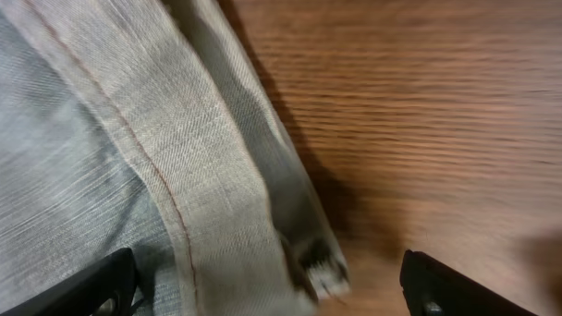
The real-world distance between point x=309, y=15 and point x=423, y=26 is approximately 1.2 in.
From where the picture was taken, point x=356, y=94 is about 3.4 in away.
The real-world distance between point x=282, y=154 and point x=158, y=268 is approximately 2.4 in.
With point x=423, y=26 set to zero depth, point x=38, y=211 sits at 1.3 in.
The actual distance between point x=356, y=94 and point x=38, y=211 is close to 4.8 in.
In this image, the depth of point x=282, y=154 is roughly 3.7 in.
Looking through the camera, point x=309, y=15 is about 3.2 in away.
